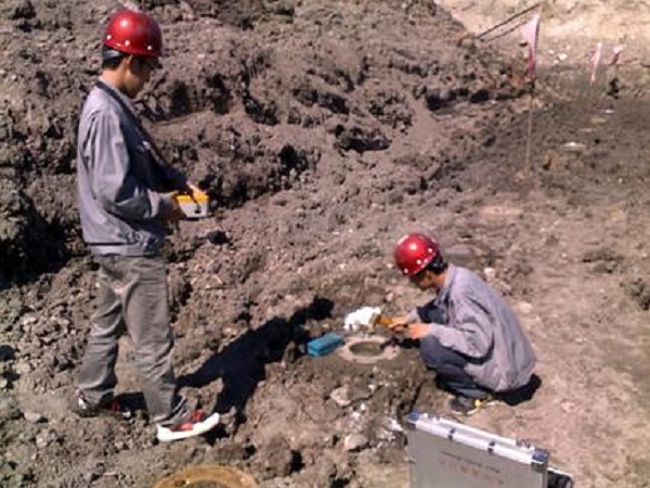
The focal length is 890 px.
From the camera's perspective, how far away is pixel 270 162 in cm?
862

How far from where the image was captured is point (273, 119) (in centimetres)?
925

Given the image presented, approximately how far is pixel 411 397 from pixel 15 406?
239cm

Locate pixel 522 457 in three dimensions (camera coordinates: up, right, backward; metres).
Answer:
(-0.92, 0.86, -3.89)

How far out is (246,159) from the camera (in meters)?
8.45

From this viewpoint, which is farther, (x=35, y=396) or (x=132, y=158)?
(x=35, y=396)

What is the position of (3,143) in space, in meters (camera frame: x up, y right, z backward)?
(0.77, -2.47, -6.89)

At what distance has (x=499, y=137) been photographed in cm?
1085

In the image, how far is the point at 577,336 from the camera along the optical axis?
6359mm

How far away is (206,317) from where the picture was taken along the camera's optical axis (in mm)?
6574

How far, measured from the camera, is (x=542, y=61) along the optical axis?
14.8 meters

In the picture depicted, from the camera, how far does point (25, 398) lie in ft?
17.8

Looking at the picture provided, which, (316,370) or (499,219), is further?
(499,219)

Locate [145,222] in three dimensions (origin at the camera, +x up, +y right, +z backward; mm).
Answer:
(112, -948, -4730)

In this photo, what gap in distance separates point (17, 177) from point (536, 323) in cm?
407

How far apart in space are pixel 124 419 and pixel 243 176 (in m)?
3.52

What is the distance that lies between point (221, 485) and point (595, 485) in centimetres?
199

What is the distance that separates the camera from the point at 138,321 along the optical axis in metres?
4.77

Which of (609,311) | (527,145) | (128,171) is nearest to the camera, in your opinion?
(128,171)

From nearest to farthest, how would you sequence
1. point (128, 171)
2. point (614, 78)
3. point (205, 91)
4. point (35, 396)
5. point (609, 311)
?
point (128, 171), point (35, 396), point (609, 311), point (205, 91), point (614, 78)

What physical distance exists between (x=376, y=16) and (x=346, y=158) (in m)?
4.88

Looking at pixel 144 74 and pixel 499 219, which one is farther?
pixel 499 219

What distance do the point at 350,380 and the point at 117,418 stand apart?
149 centimetres
